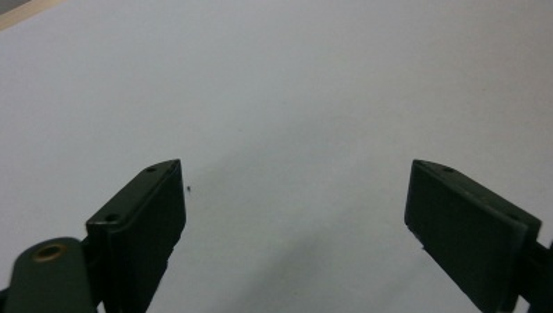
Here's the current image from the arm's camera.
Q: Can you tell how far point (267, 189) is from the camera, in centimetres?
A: about 16.9 centimetres
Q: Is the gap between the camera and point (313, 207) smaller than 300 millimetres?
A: yes
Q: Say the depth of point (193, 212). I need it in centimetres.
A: about 16.8 centimetres
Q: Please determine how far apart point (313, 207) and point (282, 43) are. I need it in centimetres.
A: about 13.5 centimetres
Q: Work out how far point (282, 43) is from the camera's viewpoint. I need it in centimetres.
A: about 23.1 centimetres
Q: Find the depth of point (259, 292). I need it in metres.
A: about 0.142 metres
